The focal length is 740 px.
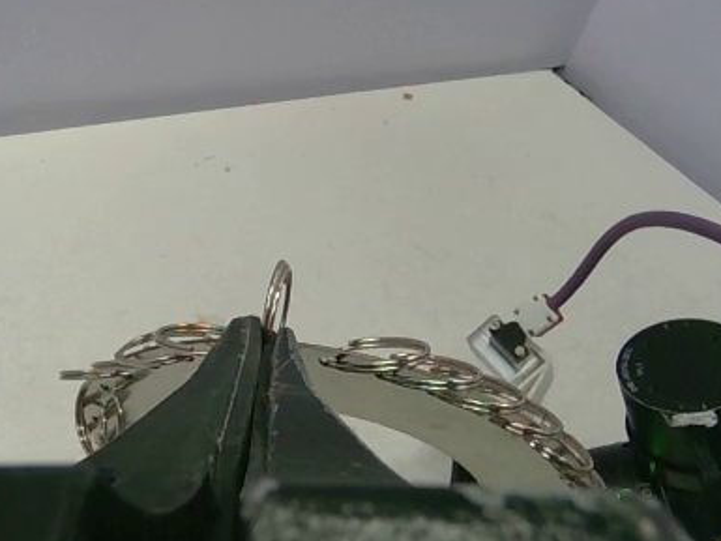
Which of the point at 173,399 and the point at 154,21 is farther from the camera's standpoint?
the point at 154,21

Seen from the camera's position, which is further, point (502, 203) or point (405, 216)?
point (502, 203)

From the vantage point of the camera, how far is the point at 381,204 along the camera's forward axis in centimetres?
69.5

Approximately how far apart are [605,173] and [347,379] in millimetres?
746

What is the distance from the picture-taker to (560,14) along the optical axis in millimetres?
961

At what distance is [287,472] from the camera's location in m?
0.076

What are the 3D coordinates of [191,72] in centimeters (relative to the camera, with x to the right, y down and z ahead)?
(-16.6, -19.5, 70.7)

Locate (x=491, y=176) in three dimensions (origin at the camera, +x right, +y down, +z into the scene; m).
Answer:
(0.134, -0.097, 0.779)

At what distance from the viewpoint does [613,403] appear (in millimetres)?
591

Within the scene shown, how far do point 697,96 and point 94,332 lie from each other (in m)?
0.758

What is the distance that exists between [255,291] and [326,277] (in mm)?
64

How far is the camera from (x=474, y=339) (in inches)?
16.88

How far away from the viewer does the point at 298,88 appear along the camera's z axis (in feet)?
2.632

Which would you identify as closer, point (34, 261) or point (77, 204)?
point (34, 261)

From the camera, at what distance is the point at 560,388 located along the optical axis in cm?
58.7

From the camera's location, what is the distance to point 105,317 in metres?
0.517

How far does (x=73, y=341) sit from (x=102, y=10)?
0.979ft

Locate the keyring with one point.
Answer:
[441,369]
